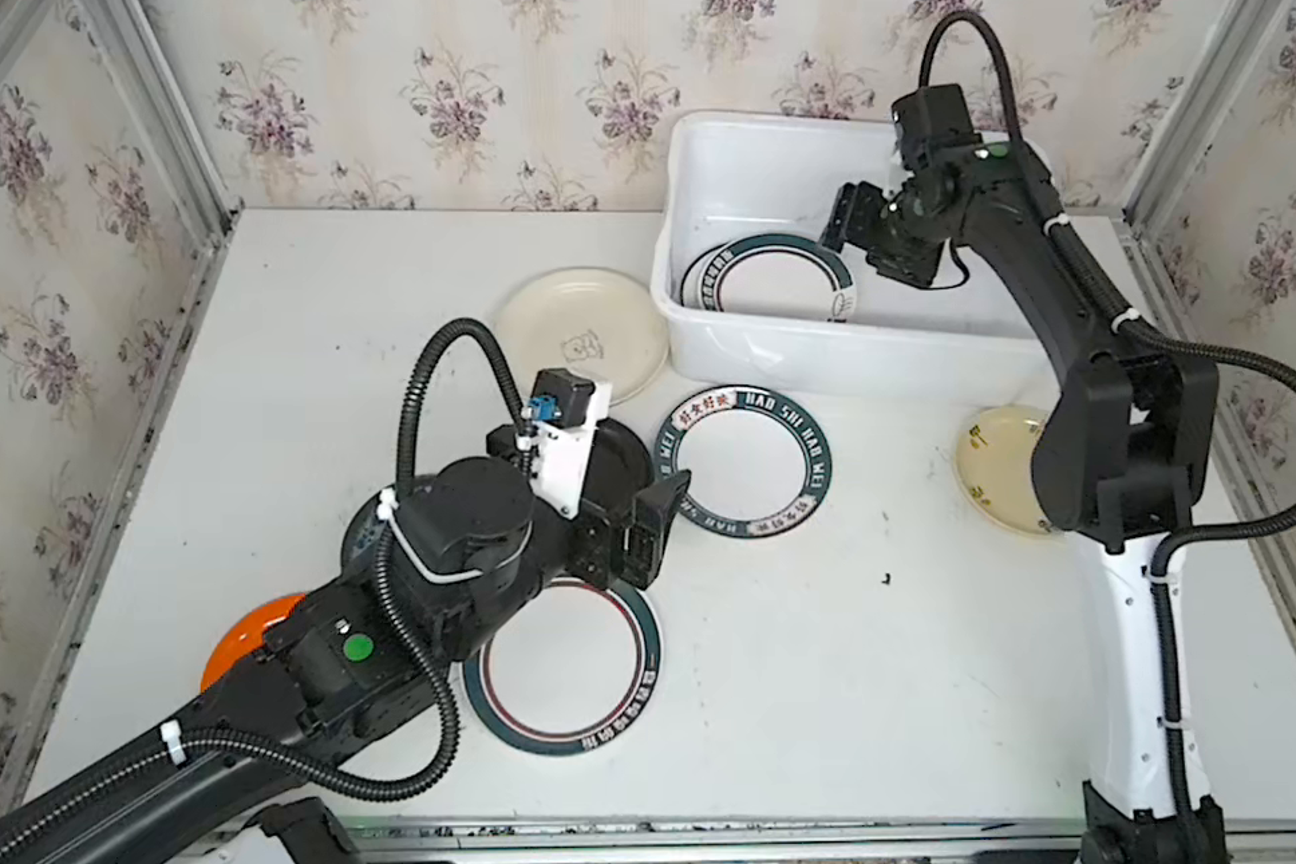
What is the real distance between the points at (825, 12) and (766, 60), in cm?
8.6
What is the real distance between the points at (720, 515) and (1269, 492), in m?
0.601
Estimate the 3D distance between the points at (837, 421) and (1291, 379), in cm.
52.9
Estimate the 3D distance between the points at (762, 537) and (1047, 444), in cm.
34.3
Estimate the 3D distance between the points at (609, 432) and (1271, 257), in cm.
74.4
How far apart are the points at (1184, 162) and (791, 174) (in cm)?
49.6
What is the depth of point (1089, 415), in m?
0.612
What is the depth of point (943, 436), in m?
1.039
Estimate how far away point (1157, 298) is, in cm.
120.2
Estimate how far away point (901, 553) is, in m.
0.946
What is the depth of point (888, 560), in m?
0.951
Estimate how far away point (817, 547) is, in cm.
94.9
